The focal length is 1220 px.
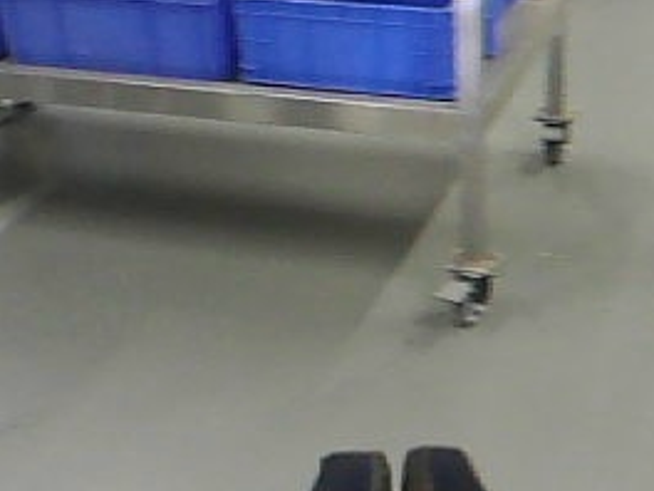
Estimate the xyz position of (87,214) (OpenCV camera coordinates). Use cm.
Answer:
(-49.4, -6.4, 257.8)

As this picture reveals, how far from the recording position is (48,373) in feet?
6.74

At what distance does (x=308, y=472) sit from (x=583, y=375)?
418mm

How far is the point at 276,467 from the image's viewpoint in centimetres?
178.5

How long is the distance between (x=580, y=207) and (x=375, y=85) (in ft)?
2.11

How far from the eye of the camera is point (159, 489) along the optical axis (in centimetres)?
175.8

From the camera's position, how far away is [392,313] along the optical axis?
7.045ft

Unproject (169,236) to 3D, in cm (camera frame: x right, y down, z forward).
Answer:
(-31.1, -1.7, 246.3)

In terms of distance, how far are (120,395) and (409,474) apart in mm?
1915

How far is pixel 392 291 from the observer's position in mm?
2217

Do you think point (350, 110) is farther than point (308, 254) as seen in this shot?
No

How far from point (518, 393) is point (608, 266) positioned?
36.0 cm

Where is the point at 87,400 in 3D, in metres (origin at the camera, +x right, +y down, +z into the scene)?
(-0.377, 0.247, 1.972)

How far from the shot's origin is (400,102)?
200.8cm

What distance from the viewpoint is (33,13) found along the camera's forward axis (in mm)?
2225

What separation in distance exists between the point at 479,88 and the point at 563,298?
14.60 inches

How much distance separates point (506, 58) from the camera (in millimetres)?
2183

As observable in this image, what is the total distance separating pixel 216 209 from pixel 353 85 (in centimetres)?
61.1

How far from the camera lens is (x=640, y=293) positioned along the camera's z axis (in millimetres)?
1865
